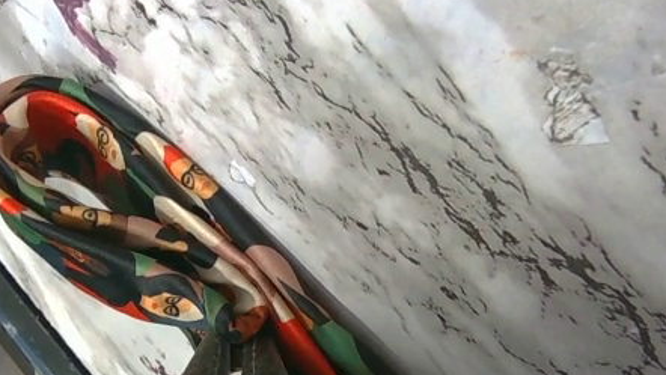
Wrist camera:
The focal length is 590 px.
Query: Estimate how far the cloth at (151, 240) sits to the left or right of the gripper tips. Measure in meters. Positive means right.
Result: -0.021
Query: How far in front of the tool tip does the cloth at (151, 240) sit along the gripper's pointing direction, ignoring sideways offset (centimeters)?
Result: 1.2
